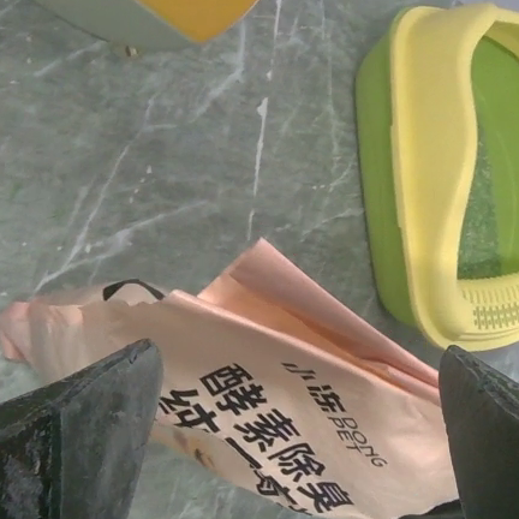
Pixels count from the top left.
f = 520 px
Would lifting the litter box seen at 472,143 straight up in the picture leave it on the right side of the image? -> Yes.
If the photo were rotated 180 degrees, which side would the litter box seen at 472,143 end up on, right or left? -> Left.
